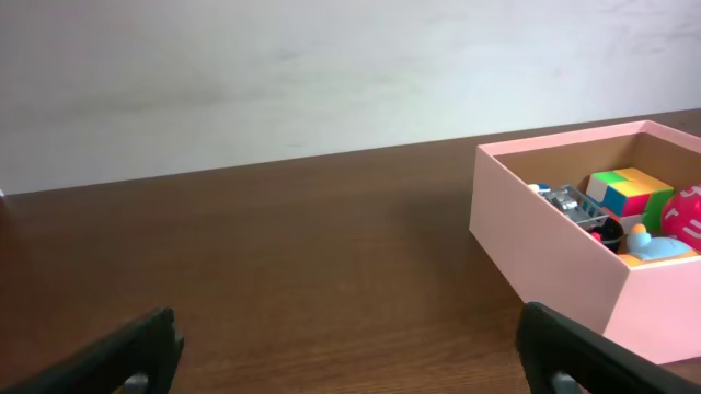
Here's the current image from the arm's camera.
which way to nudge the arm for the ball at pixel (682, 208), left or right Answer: right
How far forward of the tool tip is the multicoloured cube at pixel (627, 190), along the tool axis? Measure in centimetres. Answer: 24.8
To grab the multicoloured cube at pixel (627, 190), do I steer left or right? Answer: right
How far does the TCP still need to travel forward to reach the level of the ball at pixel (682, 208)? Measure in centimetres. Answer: 18.4
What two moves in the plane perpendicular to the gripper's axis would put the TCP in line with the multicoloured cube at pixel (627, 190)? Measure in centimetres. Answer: right by 27.4 and down by 7.6
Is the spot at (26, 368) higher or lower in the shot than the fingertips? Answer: lower
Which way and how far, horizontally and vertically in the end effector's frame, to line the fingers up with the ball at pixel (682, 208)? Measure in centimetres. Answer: right by 27.0 and down by 6.1
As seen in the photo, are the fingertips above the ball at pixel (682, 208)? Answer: no
